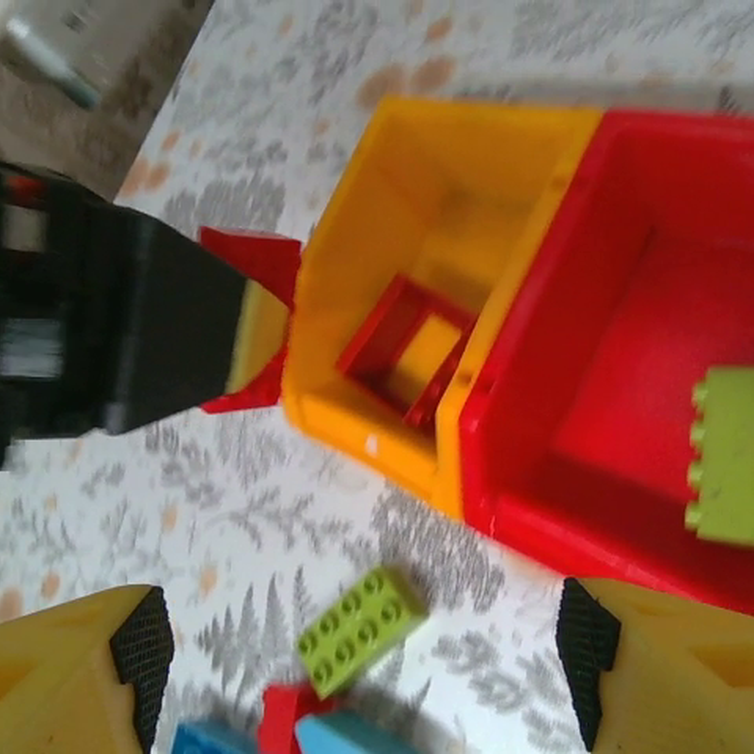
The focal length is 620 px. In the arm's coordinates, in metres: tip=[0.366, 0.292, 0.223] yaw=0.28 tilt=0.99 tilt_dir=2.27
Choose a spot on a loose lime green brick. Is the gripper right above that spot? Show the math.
Loose lime green brick: pixel (360, 629)
Where the gripper would land: (627, 632)
Error right in the image ≈ -0.117 m
Error up in the image ≈ 0.007 m
Image right, in the arm's axes = (cos(yaw), sin(yaw)) = (cos(0.28), sin(0.28)) = (0.961, 0.276)
Image up, in the arm's axes = (-sin(yaw), cos(yaw)) = (-0.276, 0.961)
Move = error right * image right + error up * image up = -0.117 * (0.961, 0.276) + 0.007 * (-0.276, 0.961) = (-0.114, -0.026) m
Goal = tip + move = (0.366, 0.292) + (-0.114, -0.026) = (0.252, 0.266) m
Distance to move = sqrt((-0.114)^2 + (-0.026)^2) = 0.117 m
Lined up (within 0.02 m)? 0.117 >= 0.02, so no
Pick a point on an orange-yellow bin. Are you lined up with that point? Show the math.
Orange-yellow bin: pixel (391, 236)
Where the gripper would land: (627, 632)
Error right in the image ≈ -0.081 m
Error up in the image ≈ 0.214 m
Image right, in the arm's axes = (cos(yaw), sin(yaw)) = (cos(0.28), sin(0.28)) = (0.961, 0.276)
Image up, in the arm's axes = (-sin(yaw), cos(yaw)) = (-0.276, 0.961)
Move = error right * image right + error up * image up = -0.081 * (0.961, 0.276) + 0.214 * (-0.276, 0.961) = (-0.137, 0.183) m
Goal = tip + move = (0.366, 0.292) + (-0.137, 0.183) = (0.229, 0.475) m
Distance to move = sqrt((-0.137)^2 + 0.183^2) = 0.229 m
Lined up (within 0.02 m)? 0.229 >= 0.02, so no
